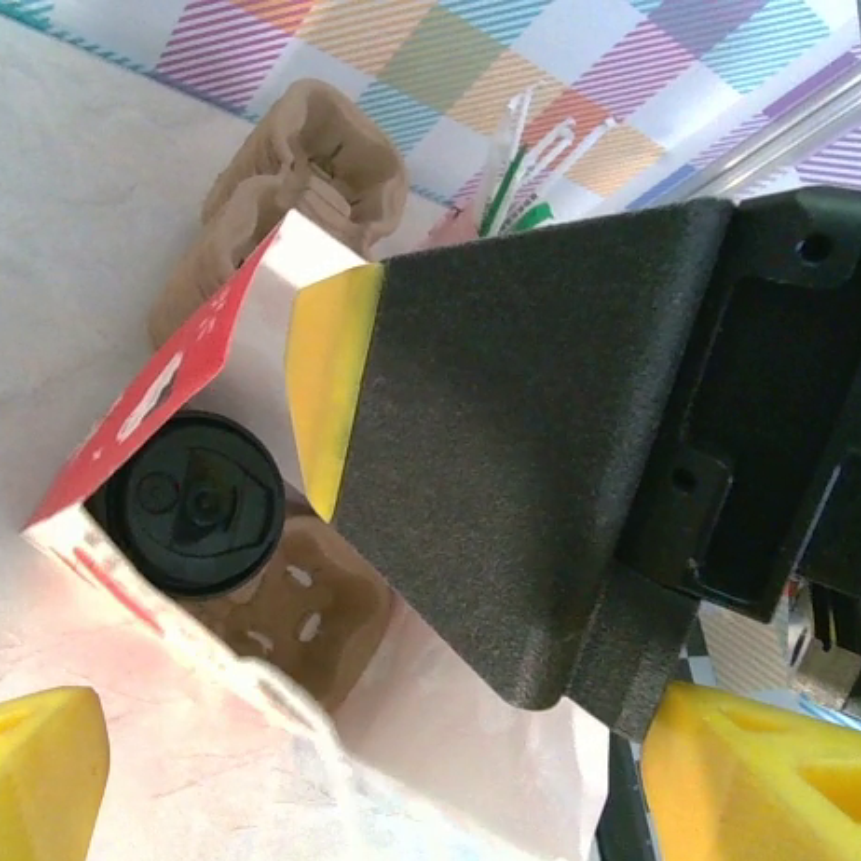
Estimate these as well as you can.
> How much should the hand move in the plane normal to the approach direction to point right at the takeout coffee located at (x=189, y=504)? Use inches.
Go 3.1 in to the left and 3.6 in down.
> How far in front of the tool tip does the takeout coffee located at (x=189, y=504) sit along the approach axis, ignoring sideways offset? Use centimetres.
21.5 cm ahead.
